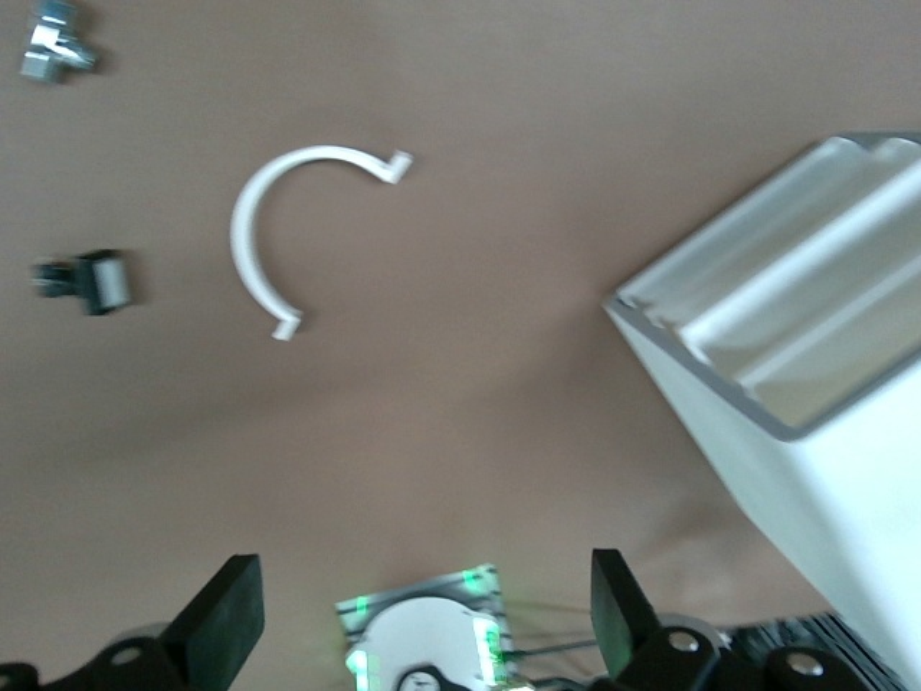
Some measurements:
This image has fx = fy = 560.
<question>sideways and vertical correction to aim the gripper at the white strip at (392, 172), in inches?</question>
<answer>2.0 inches left, 7.3 inches up</answer>
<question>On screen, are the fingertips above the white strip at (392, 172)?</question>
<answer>no</answer>
